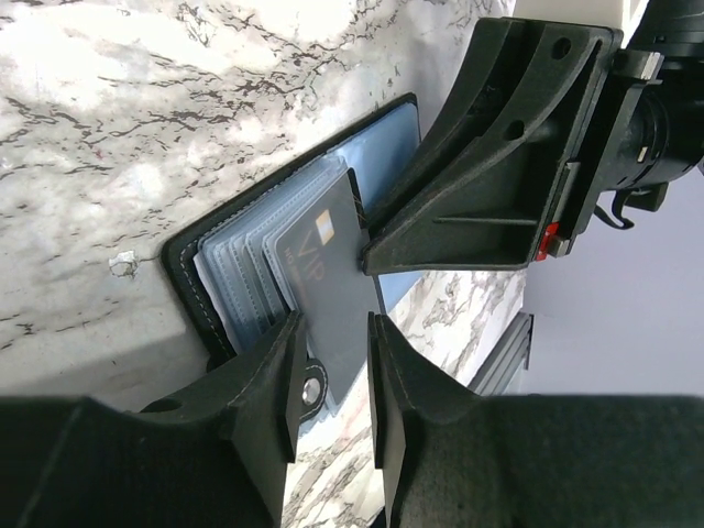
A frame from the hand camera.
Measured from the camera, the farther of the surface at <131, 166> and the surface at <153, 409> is the surface at <131, 166>.
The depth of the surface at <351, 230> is 172 millimetres.
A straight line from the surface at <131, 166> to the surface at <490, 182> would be 136 millimetres long.
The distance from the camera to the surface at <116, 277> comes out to 112 millimetres.
